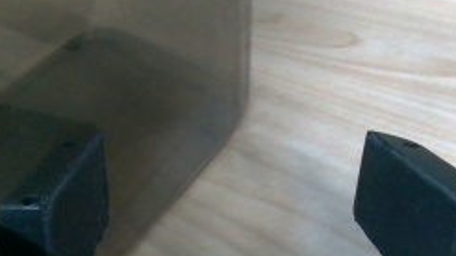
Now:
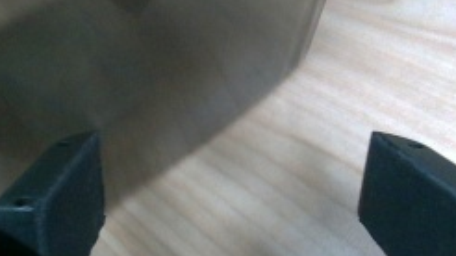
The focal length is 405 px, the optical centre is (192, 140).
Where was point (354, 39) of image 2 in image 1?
[320, 88]
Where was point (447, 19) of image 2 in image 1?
[411, 55]
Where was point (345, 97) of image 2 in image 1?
[315, 151]
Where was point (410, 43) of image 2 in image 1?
[376, 85]
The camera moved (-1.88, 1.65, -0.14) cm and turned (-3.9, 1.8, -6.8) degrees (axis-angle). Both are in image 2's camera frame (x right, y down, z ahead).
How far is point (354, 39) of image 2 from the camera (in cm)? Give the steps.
In image 1: (320, 88)
Lens distortion: small
With the camera's turn undone = (320, 88) rotated by (3.9, -1.8, 6.8) degrees = (314, 75)
Parallax in x = 314 - 354 = -40 px
Pixels from centre = 314 - 192 = 122 px
Depth = (focal length · move right - pixels from centre · move ahead) / parallax = (405 · (-1.88) - 122 · (-0.14)) / (-40) = (-761.4 - (-17.08)) / (-40) = -744.32 / (-40) = 18.6 cm
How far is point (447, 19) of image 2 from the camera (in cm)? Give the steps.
In image 1: (411, 55)
Lens distortion: small
With the camera's turn undone = (411, 55) rotated by (3.9, -1.8, 6.8) degrees = (408, 53)
Parallax in x = 408 - 447 = -39 px
Pixels from centre = 408 - 192 = 216 px
Depth = (focal length · move right - pixels from centre · move ahead) / parallax = (405 · (-1.88) - 216 · (-0.14)) / (-39) = (-761.4 - (-30.24)) / (-39) = -731.16 / (-39) = 18.7 cm
